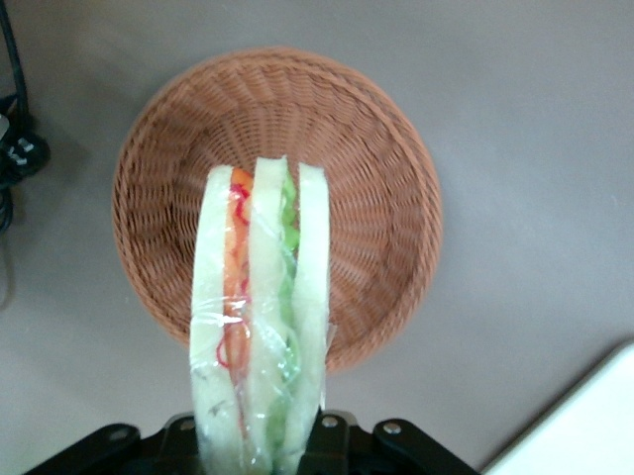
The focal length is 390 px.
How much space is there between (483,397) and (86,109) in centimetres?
51.1

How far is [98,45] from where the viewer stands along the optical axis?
36.6 cm

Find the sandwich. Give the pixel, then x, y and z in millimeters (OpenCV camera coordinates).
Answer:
(261, 317), at (-18, 23, 120)

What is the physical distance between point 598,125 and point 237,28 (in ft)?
1.10

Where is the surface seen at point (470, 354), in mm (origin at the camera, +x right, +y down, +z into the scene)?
(159, 119, 403)

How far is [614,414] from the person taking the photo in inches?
15.68

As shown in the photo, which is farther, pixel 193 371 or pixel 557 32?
pixel 557 32

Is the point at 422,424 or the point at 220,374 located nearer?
the point at 220,374

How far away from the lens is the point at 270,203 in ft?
0.46

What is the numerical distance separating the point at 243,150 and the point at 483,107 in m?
0.22

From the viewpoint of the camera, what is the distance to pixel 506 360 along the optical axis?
400 millimetres

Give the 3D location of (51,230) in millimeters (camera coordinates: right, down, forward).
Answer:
(-295, -14, 419)

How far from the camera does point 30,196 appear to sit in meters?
0.41

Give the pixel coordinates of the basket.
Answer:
(386,178)

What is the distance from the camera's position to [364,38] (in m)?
0.34

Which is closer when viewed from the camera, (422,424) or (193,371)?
(193,371)

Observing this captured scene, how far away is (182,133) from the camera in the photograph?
351 millimetres

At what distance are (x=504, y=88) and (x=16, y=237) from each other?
52.7 centimetres

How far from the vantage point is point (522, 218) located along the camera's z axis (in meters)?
0.36

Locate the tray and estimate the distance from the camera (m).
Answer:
(593, 426), 0.404 m
